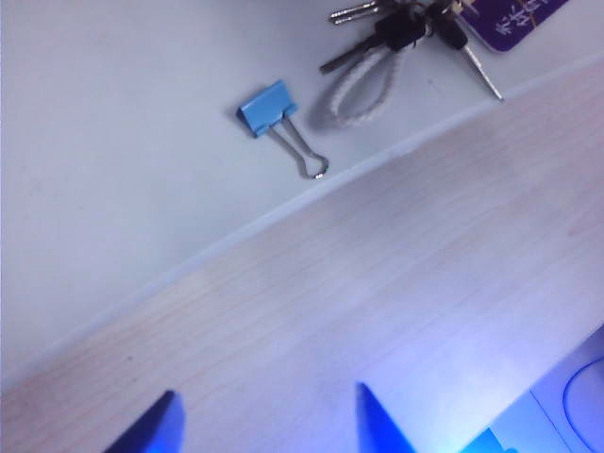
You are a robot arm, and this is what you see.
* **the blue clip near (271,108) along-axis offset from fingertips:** 0.139 meters
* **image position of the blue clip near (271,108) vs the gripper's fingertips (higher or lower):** higher
